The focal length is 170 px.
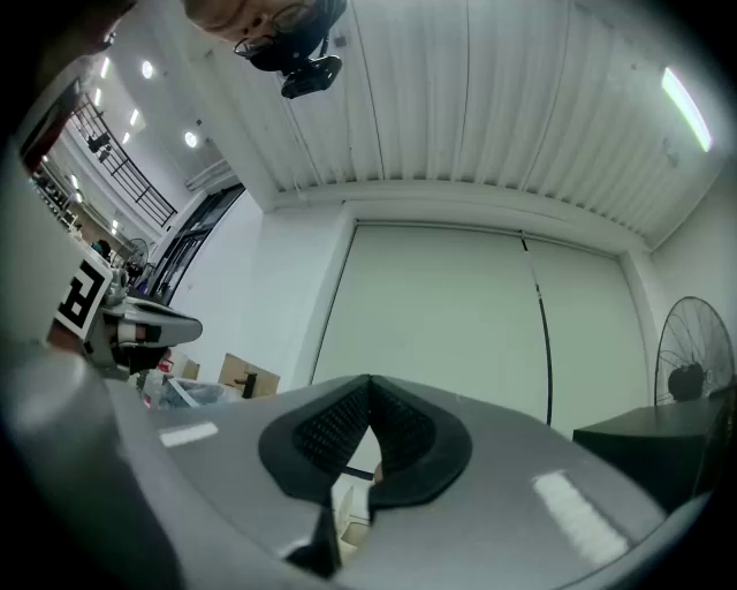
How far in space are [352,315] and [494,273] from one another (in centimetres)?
119.9

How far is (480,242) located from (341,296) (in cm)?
133.5

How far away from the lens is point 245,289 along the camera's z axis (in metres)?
1.38

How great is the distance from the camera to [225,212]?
7.995ft

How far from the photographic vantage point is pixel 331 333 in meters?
1.28

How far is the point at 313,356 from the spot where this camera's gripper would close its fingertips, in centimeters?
122.8

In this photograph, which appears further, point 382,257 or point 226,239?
point 226,239

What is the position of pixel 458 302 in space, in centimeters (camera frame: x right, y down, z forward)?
(65.2, 7.7, 120.5)

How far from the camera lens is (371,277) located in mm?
1436

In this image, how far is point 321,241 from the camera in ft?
4.79

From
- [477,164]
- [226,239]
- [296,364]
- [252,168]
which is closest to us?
[296,364]

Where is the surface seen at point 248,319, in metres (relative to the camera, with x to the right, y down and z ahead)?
(-0.995, 0.224, 1.229)

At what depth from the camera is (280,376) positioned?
0.98 m

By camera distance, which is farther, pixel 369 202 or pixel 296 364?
pixel 369 202

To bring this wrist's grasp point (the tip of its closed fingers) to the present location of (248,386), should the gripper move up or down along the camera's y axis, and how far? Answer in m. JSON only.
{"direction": "down", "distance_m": 0.541}

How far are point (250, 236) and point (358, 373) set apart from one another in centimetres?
191.4

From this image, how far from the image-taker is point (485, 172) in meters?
1.25

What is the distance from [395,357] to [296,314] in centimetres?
75.0

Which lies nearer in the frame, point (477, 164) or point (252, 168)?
point (477, 164)

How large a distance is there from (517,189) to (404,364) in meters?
1.93

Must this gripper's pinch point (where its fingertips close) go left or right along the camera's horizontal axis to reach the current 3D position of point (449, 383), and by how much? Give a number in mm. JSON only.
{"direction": "right", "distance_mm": 510}

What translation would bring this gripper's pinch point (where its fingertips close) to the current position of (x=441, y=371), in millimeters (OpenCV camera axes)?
(465, 462, 916)

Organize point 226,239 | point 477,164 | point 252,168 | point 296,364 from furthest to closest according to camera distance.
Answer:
point 226,239 > point 252,168 > point 477,164 > point 296,364

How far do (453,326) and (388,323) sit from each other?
45.8cm

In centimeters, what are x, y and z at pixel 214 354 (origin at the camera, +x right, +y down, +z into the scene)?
(-132.9, 53.0, 113.6)

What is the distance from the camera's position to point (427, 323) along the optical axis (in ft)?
3.88

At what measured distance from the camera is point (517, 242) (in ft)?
4.38
